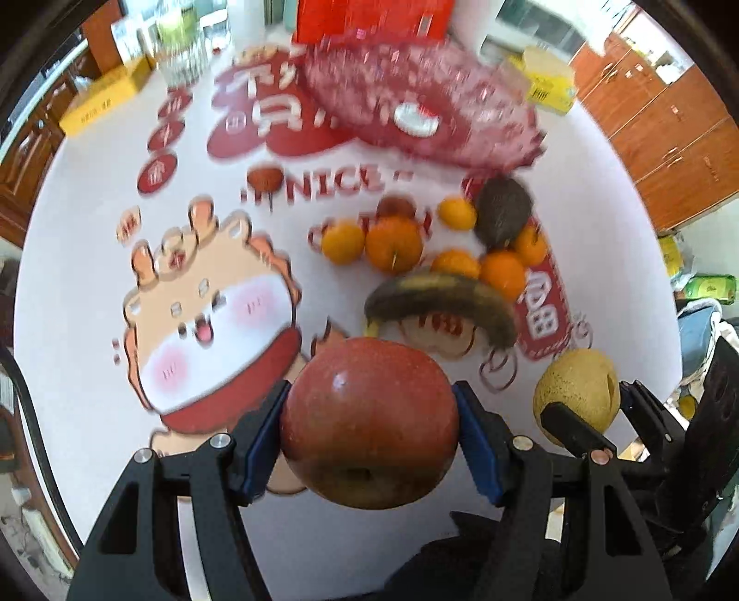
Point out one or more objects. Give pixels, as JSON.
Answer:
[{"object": "printed white tablecloth", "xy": [92, 277]}]

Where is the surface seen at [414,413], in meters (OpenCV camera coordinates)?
(0.013, 0.029, 0.078)

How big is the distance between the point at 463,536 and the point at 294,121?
46.5 cm

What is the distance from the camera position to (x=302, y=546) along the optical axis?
0.18 meters

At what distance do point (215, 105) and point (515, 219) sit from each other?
0.38 metres

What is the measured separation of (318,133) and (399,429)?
29.9 centimetres

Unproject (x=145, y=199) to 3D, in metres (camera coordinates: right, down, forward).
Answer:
(-0.236, -0.121, 0.216)

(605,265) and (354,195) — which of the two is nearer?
(354,195)

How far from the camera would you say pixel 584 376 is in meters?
0.13

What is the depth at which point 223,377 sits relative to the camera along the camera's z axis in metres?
0.20

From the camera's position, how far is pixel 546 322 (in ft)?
0.84

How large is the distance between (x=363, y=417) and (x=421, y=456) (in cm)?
2.3

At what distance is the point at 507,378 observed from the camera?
236 mm

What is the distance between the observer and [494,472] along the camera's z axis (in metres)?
0.06

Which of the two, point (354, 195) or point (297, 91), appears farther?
point (297, 91)

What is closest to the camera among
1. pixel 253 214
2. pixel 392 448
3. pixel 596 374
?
pixel 392 448

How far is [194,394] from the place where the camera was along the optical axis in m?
0.19

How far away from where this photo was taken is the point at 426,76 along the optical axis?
285 mm
